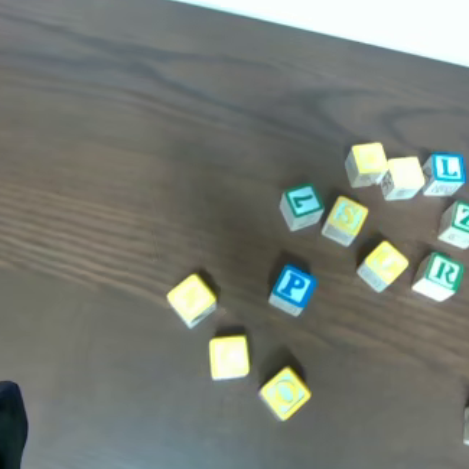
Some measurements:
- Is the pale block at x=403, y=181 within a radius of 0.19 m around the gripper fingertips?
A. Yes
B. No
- B
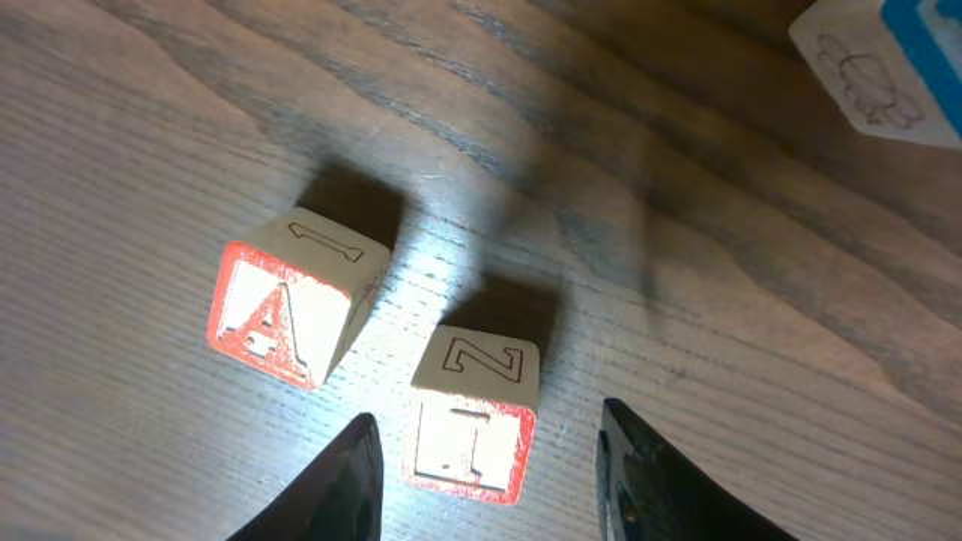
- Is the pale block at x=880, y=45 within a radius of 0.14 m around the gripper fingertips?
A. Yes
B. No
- A
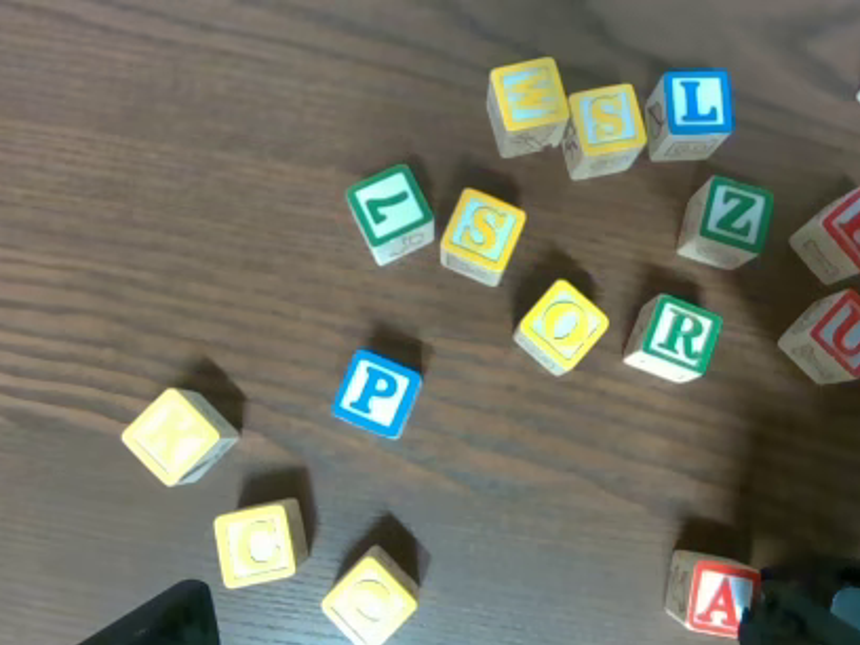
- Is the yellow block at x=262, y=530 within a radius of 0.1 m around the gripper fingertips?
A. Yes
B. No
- B
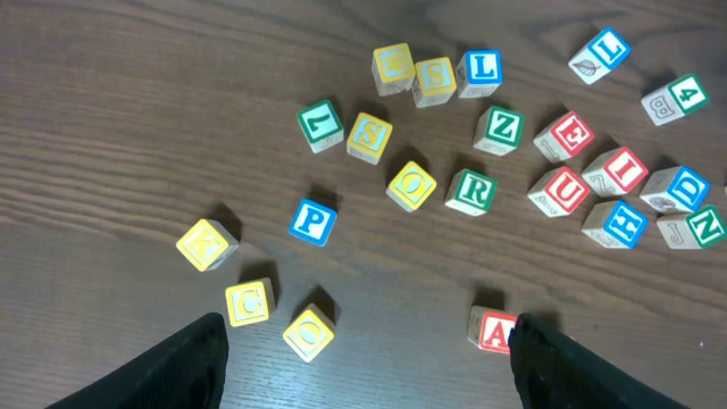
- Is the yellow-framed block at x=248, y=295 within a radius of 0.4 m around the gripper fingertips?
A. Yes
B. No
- A
